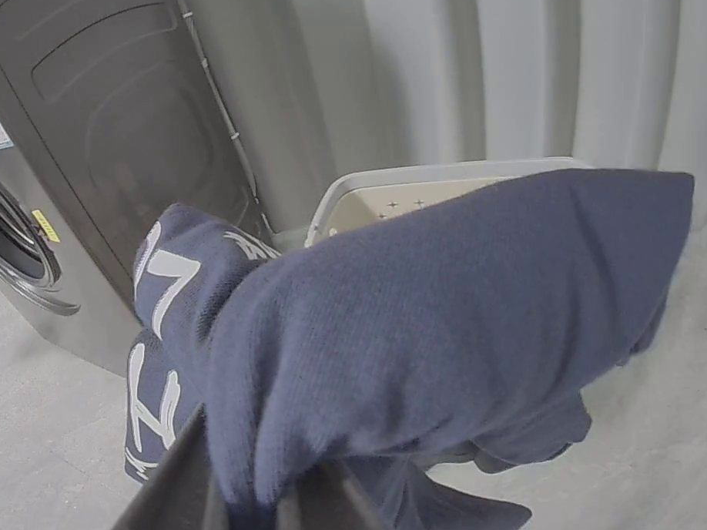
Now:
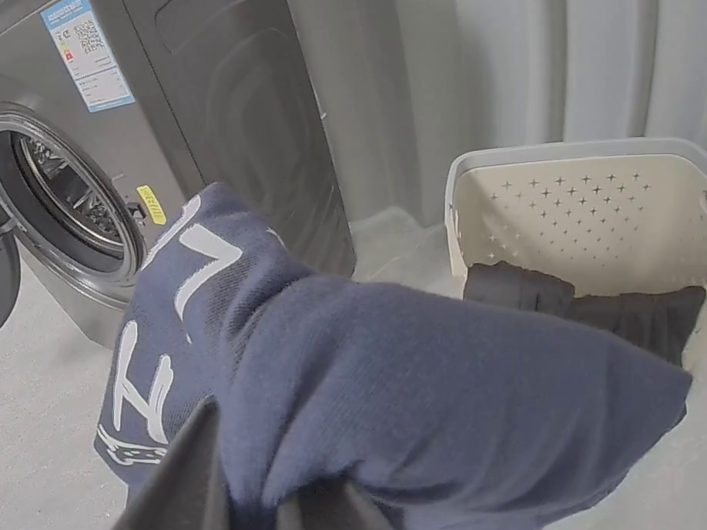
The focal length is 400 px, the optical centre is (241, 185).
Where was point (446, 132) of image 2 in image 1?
[359, 145]
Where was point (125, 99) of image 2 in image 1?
[7, 143]
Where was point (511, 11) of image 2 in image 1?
[415, 30]
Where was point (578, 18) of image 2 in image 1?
[490, 32]
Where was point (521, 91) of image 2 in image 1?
[431, 107]
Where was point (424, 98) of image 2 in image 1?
[336, 115]
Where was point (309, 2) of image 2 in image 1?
[226, 27]
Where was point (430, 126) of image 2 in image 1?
[345, 142]
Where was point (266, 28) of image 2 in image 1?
[160, 63]
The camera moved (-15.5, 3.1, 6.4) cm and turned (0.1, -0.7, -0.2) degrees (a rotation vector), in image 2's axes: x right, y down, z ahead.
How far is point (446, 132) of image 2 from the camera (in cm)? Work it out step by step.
In image 1: (359, 145)
Lens distortion: too large to triangulate
Estimated depth ≈ 79.2 cm
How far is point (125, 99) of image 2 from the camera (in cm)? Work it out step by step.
In image 1: (7, 143)
Lens distortion: too large to triangulate
Estimated depth ≈ 35.9 cm
